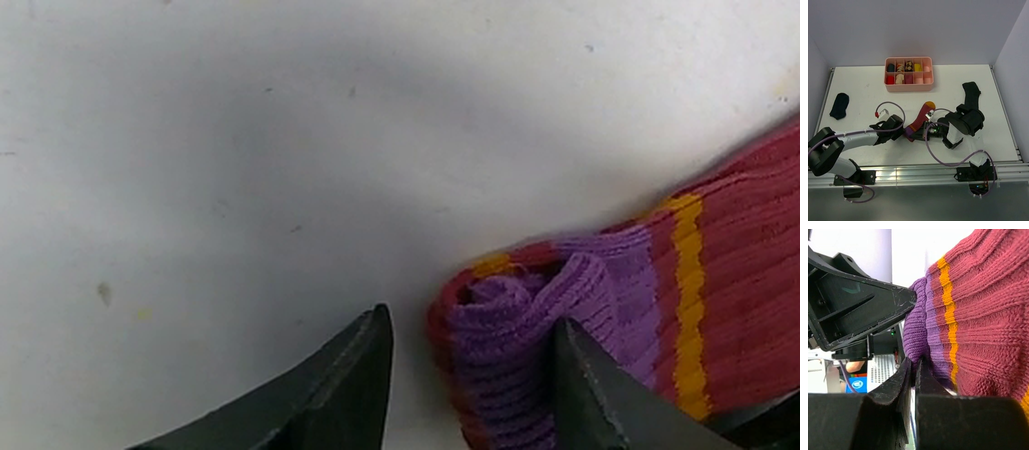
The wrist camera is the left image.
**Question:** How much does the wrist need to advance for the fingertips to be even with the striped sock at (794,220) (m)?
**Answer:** 0.052 metres.

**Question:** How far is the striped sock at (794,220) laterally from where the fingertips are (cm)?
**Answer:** About 8.8 centimetres to the right, I think.

